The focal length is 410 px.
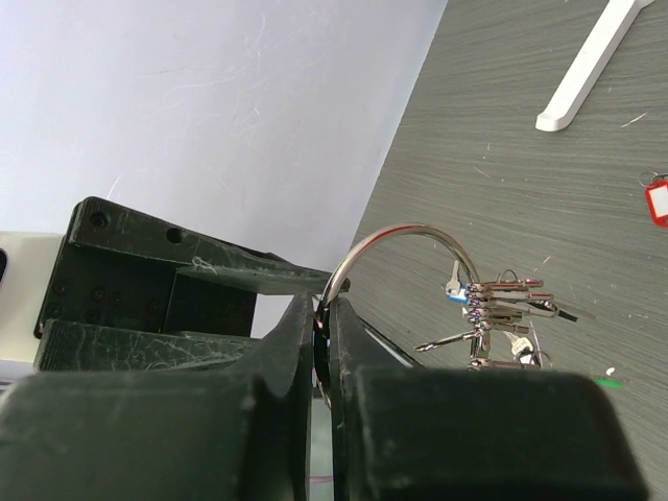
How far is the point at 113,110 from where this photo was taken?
2.078 ft

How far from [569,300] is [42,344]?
47.4 cm

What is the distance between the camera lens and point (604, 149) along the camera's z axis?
0.457 metres

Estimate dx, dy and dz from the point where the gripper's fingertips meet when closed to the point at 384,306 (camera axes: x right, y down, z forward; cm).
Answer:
(9.8, 6.9, 54.9)

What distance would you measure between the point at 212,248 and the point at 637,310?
41.0 centimetres

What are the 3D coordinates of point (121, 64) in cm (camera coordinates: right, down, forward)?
(-31.7, -29.3, 62.1)

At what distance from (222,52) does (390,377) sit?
75.5cm

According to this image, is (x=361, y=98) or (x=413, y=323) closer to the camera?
(x=413, y=323)

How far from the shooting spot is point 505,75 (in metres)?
0.607

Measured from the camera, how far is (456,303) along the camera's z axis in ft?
1.880

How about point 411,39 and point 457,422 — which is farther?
point 411,39

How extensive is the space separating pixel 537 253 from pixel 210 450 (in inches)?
20.81

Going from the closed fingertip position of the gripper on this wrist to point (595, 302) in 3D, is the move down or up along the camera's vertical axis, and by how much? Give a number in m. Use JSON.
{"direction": "down", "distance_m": 0.031}

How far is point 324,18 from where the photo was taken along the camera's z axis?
73.7 cm

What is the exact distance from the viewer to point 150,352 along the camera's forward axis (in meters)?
0.170

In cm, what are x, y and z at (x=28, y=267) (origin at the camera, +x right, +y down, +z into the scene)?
(-13.8, 0.6, 18.6)

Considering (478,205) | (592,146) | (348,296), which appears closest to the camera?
(592,146)

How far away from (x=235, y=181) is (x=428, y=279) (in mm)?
387

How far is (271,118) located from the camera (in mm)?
748

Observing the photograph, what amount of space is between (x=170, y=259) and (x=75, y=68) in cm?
58.3

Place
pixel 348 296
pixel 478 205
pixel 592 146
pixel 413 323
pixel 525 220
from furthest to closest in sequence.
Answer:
pixel 348 296 → pixel 413 323 → pixel 478 205 → pixel 525 220 → pixel 592 146

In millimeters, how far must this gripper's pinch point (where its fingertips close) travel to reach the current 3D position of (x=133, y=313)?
98

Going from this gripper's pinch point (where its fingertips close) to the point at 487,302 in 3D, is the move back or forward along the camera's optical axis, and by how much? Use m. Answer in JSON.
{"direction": "forward", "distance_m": 0.026}

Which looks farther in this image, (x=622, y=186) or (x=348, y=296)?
(x=348, y=296)

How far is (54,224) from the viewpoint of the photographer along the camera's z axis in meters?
0.643

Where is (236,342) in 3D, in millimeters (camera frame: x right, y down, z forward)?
(-39, 37, 175)

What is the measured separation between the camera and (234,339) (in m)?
0.182
